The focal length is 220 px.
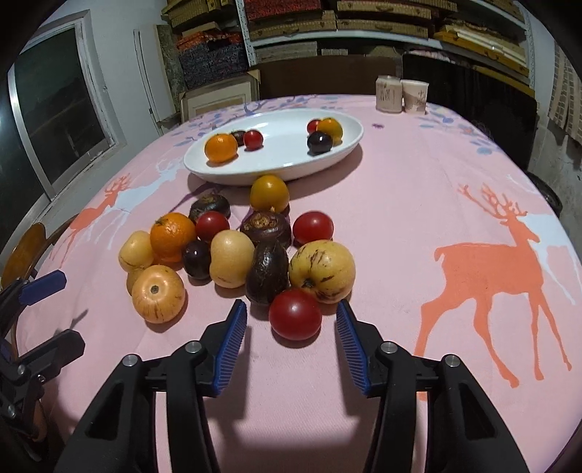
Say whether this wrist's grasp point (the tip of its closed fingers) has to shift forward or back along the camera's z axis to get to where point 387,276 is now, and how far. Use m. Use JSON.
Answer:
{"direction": "forward", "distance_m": 0.022}

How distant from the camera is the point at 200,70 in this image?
3.861 feet

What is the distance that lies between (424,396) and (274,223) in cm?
16.3

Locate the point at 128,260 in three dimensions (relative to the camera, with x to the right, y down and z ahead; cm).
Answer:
(-14.8, 1.1, 16.2)

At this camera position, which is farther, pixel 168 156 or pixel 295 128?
pixel 168 156

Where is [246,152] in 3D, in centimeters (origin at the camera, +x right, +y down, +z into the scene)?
(-6.9, -14.3, 30.9)

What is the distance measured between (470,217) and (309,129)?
252 millimetres

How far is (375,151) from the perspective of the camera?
0.282m

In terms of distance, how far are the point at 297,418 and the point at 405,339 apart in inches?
3.13

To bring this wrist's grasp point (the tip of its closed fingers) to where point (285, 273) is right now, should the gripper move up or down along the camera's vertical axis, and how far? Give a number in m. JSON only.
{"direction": "up", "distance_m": 0.021}

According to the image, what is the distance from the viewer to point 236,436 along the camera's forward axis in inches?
3.57

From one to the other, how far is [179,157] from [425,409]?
492mm

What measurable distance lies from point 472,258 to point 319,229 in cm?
13.6

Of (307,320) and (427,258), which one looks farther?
(427,258)

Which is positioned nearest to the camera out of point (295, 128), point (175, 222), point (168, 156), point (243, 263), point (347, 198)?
point (243, 263)

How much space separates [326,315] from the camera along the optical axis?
0.139 m

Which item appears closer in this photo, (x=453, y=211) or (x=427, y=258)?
(x=427, y=258)

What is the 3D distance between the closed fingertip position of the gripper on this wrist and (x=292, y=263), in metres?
0.028

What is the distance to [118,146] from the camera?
1006 mm

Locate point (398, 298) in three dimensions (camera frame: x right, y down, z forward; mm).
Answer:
(72, 34, 138)

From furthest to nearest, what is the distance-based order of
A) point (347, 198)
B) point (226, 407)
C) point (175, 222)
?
point (347, 198)
point (175, 222)
point (226, 407)

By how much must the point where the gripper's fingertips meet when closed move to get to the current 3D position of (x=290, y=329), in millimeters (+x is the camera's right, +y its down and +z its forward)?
(-2, 8, -11)

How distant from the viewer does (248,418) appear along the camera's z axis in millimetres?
99

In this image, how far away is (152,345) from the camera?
133 millimetres

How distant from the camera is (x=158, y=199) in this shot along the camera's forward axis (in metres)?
0.276

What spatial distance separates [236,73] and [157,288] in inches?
64.71

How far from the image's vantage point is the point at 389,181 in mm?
228
